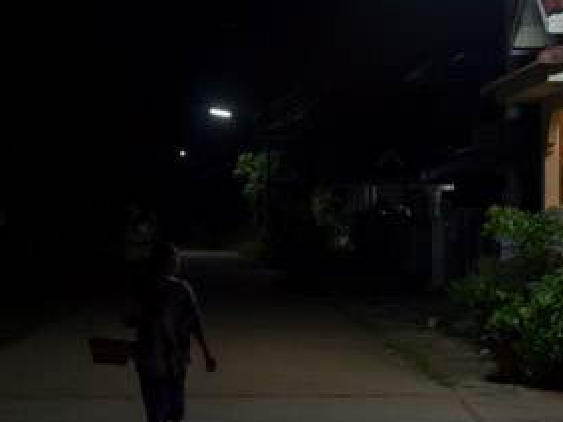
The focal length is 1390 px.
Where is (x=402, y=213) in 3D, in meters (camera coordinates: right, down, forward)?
(3.52, 0.06, 40.31)

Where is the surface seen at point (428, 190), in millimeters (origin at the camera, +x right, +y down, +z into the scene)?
(4553, -620, 42752)

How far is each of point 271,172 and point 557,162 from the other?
35.4m

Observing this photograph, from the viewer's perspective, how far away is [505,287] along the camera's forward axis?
17780mm

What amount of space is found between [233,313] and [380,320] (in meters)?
2.92

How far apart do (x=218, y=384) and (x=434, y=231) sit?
17397mm

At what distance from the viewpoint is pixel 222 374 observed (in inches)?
658

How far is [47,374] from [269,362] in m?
2.99

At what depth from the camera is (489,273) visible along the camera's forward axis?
18.5m

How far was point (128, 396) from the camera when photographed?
14594 millimetres

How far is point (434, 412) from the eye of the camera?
44.9 feet

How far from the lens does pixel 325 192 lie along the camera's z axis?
48.6 metres

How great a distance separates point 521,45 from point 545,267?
15.1 feet

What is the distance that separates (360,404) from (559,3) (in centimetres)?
762

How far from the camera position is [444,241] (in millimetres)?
31791

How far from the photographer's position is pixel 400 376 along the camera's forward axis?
16902mm

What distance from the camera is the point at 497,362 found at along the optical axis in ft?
54.0

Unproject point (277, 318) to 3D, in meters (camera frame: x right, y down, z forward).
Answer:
(-0.07, 1.95, 25.61)
